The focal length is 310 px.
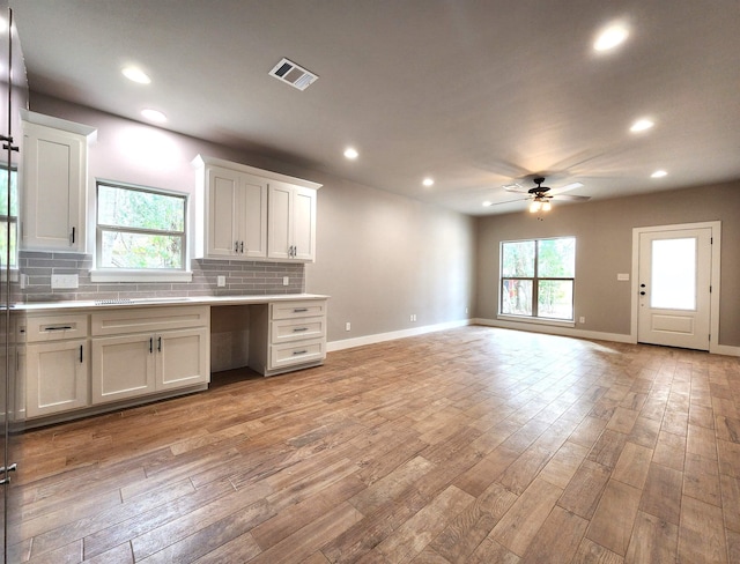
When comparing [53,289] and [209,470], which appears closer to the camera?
[209,470]

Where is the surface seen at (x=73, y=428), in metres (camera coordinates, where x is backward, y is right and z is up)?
(-2.36, -2.27, -1.12)

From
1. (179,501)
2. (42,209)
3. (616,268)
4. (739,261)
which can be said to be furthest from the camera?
(616,268)

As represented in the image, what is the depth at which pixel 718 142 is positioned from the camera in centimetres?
344

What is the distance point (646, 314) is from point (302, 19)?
22.9 feet

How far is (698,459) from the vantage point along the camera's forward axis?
204cm

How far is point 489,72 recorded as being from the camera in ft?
7.73

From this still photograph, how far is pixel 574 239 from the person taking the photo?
649 cm

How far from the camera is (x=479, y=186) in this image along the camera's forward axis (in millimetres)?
5320

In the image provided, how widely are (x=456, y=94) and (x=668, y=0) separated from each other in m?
1.31

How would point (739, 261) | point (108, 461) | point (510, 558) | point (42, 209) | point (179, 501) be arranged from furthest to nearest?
point (739, 261), point (42, 209), point (108, 461), point (179, 501), point (510, 558)

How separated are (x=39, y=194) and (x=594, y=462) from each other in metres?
4.57

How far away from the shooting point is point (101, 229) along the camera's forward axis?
3062 millimetres

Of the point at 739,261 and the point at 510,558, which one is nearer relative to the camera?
the point at 510,558

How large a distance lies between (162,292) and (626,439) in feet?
14.5

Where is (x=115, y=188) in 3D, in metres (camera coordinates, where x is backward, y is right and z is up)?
(-3.15, -2.60, 0.95)

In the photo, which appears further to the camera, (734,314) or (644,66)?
(734,314)

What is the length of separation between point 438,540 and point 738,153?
547cm

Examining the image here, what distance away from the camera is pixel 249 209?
3.68 metres

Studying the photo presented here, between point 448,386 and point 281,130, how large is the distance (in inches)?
131

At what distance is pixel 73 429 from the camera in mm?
2342

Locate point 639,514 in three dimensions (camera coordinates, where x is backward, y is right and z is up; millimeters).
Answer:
(-1560, 1364, -1177)

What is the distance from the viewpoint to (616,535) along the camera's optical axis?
1427mm
